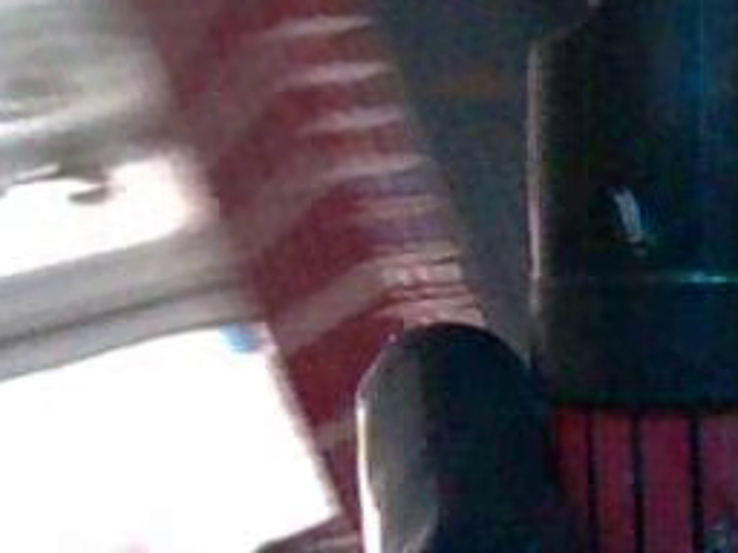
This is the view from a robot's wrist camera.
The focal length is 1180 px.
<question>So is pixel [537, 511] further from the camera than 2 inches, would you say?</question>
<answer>yes</answer>
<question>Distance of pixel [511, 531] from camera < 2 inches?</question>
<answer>no</answer>
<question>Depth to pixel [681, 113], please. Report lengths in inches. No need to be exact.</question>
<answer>3 inches</answer>
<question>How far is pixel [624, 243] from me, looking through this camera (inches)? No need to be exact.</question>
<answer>3 inches</answer>
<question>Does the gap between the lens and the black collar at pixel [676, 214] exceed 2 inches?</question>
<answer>yes</answer>
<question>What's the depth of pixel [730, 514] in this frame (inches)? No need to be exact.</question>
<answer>3 inches</answer>
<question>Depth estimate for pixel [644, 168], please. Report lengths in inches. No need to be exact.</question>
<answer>3 inches</answer>
